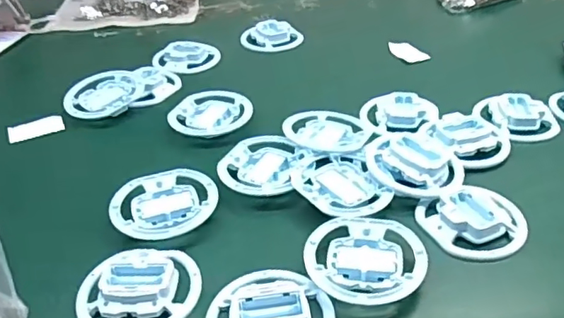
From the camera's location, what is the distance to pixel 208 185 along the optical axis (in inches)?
23.44

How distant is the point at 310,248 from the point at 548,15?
0.798 metres

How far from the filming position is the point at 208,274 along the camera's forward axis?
514mm

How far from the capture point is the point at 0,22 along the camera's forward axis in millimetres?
1049

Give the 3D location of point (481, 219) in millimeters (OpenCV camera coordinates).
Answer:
(197, 59, 537)

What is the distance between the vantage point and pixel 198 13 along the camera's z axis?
1106mm

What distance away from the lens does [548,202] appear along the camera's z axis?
0.579 meters

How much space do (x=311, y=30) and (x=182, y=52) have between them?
0.850 ft

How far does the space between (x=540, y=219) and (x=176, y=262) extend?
1.205 feet

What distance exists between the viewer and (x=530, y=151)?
0.650 meters

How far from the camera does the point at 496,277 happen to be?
1.640 ft

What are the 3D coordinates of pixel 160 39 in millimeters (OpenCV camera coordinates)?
(-230, -227, 1042)

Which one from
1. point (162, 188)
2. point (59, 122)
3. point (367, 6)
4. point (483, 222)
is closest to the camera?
point (483, 222)

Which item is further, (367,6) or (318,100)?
(367,6)

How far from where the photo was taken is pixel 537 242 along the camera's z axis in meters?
0.531

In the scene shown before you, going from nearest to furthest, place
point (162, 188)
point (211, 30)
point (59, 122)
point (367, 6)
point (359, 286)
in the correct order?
point (359, 286), point (162, 188), point (59, 122), point (211, 30), point (367, 6)

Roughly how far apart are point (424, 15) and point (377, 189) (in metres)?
0.613

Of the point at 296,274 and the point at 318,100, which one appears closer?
the point at 296,274

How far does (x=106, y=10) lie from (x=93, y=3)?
2.12 inches

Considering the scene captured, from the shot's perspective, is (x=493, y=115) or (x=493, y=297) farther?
(x=493, y=115)

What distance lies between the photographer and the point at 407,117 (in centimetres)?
70.9

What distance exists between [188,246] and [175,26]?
63.3cm

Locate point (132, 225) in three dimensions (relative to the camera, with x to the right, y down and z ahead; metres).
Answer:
(-0.148, 0.066, 0.553)
